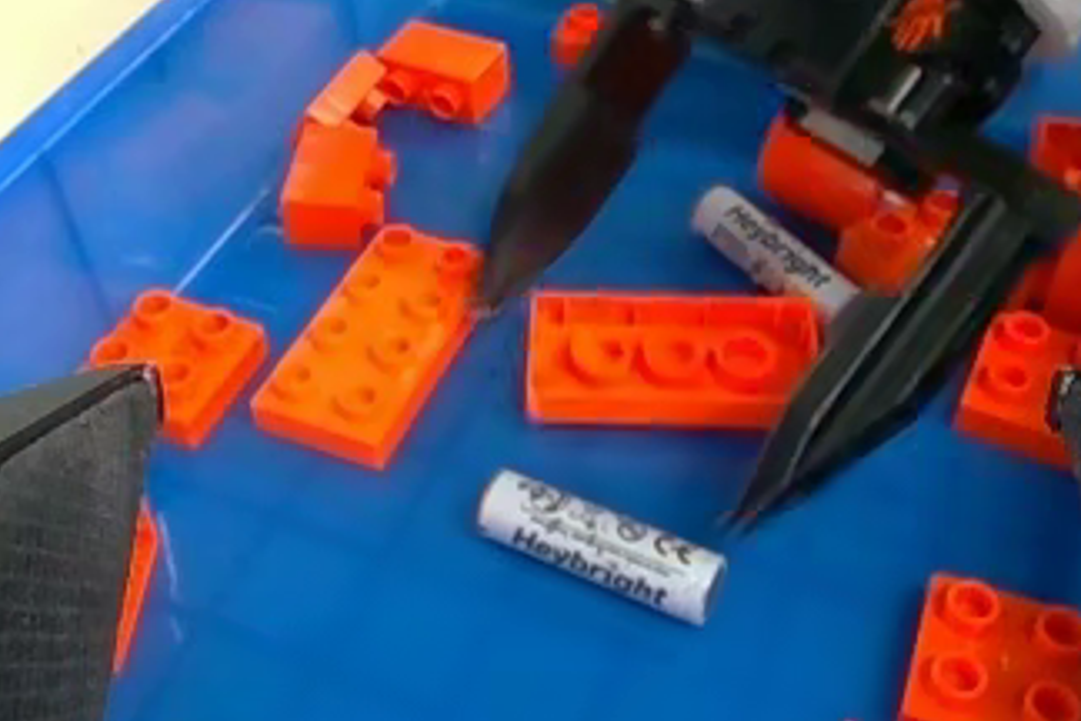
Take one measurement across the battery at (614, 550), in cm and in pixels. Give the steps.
True size ≈ 4.5 cm
Opposite edges: (485, 497), (713, 592)
Size in pixels = √((713 − 485)² + (592 − 497)²) = 247 px
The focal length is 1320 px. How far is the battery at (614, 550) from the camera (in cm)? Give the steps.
Depth = focal length × true size ÷ size in pixels = 1320 × 4.5 ÷ 247 = 24.0 cm
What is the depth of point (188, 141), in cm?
28.9
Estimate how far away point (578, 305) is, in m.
0.276
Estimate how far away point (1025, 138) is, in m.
0.328
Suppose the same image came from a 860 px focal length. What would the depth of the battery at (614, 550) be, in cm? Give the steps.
Depth = focal length × true size ÷ size in pixels = 860 × 4.5 ÷ 247 = 15.7 cm
